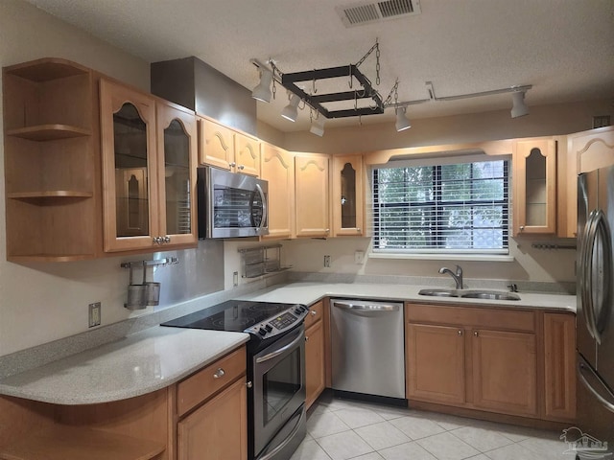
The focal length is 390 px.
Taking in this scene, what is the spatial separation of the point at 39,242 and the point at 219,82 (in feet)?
4.84

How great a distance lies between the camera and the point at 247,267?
10.9ft

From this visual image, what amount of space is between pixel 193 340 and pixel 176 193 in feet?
2.58

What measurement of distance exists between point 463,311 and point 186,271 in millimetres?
2058

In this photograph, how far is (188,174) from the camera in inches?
86.6

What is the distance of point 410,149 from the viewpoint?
355 centimetres

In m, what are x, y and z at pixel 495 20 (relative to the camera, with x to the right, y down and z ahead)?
(0.94, -1.04, 1.94)

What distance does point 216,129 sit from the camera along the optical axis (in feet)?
7.87

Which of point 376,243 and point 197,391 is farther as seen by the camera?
point 376,243

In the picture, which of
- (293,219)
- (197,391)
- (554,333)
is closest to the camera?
(197,391)

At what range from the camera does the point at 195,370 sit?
5.53ft

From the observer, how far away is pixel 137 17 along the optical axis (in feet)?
6.16

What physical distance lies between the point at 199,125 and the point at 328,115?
879mm

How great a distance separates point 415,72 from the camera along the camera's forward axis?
2.59 meters

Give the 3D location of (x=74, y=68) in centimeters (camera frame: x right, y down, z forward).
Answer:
(-95, -66, 160)

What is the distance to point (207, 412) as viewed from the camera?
1757 millimetres

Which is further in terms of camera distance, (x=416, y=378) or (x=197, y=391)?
(x=416, y=378)

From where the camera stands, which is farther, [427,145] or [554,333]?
[427,145]

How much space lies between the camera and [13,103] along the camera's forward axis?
5.43ft

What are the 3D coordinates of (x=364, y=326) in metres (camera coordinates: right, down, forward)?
(0.47, 0.80, 3.23)

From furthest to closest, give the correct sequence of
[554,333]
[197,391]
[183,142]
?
[554,333], [183,142], [197,391]

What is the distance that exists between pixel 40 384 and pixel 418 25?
2322 mm

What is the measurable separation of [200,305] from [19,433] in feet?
4.01
